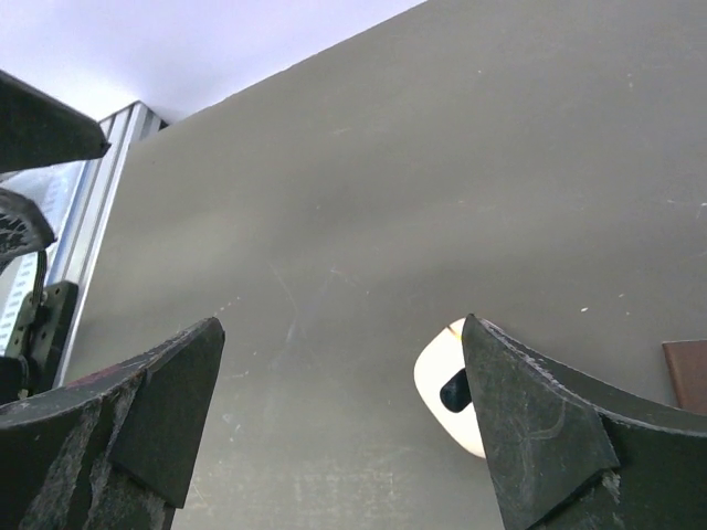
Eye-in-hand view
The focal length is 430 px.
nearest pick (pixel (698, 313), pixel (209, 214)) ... Pixel (698, 313)
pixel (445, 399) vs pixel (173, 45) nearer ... Pixel (445, 399)
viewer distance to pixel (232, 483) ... 231 mm
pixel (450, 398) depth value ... 168 mm
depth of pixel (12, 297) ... 428 mm
